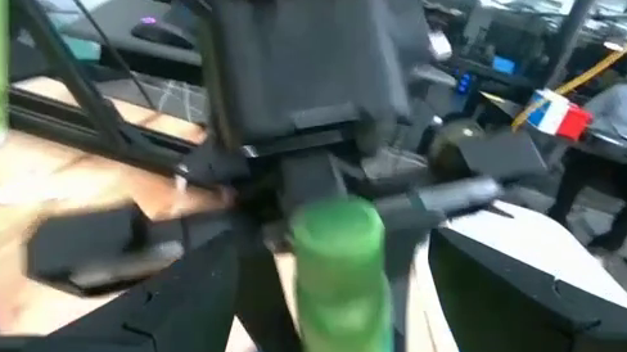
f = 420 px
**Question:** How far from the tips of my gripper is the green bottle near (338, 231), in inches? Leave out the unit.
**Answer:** 0.5

